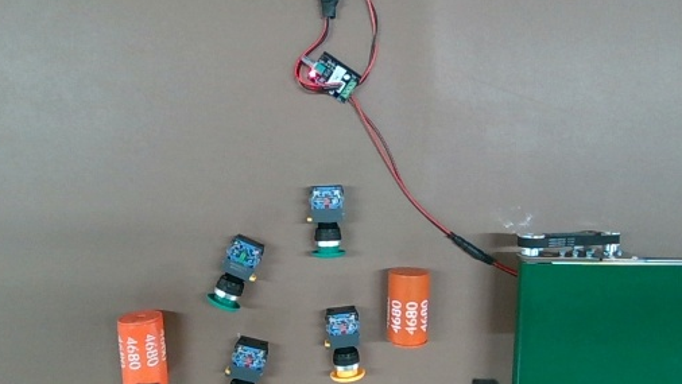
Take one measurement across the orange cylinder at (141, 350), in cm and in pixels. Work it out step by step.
Real size ≈ 4.4 cm
Endpoints: (120, 353), (164, 348)
Size in the image = √((164 − 120)² + (353 − 348)²) = 44 px
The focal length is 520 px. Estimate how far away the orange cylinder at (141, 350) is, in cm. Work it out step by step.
Depth = focal length × real size ÷ size in the image = 520 × 4.4 ÷ 44 = 52.0 cm
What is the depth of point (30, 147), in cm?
56.2
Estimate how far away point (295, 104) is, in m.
0.572
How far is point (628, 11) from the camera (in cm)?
57.9
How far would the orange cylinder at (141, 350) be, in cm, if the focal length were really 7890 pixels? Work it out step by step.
Depth = focal length × real size ÷ size in the image = 7890 × 4.4 ÷ 44 = 789.0 cm
